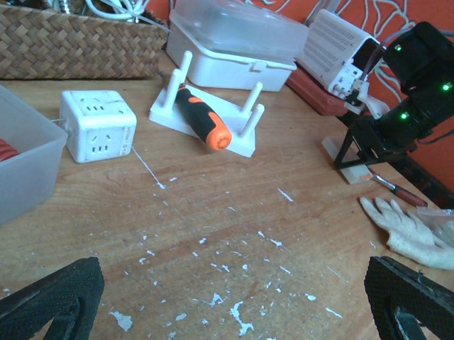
Relative to the gripper, the white power cube near <100, 124> is on the left.
Along the tool axis, the white power cube near <100, 124> sits beyond the tool tip by seven inches.
